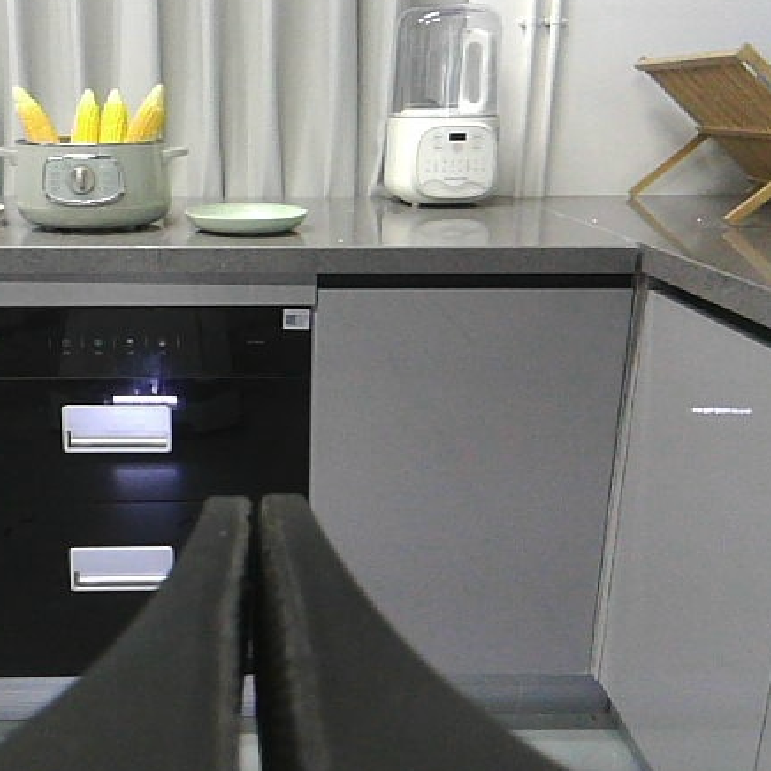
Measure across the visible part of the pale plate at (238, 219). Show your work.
Real size ≈ 17.3 cm
Edge pixels: (190, 219), (303, 219)
Apparent size = 303 - 190 = 113 px
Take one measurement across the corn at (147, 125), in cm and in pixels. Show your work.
Real size ≈ 8.5 cm
Edge pixels: (139, 143), (163, 94)
Apparent size = √((163 - 139)² + (143 - 94)²) = 55 px
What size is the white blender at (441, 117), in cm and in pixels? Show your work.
Real size ≈ 35.9 cm
Edge pixels: (438, 201), (447, 5)
Apparent size = √((447 - 438)² + (201 - 5)²) = 196 px
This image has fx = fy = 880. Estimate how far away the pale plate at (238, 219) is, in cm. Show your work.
Distance = focal length · real size / apparent size = 880 · 17.3 / 113 = 134.7 cm
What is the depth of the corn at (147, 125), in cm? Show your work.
Distance = focal length · real size / apparent size = 880 · 8.5 / 55 = 136.0 cm
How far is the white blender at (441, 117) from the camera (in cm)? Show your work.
Distance = focal length · real size / apparent size = 880 · 35.9 / 196 = 161.2 cm
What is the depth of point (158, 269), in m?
1.246
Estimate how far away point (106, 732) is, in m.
0.065
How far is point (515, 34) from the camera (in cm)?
176.5
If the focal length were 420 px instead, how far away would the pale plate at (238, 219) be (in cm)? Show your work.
Distance = focal length · real size / apparent size = 420 · 17.3 / 113 = 64.3 cm
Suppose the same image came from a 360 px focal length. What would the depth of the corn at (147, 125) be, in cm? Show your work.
Distance = focal length · real size / apparent size = 360 · 8.5 / 55 = 55.6 cm
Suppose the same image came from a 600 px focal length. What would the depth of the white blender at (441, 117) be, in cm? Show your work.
Distance = focal length · real size / apparent size = 600 · 35.9 / 196 = 109.9 cm
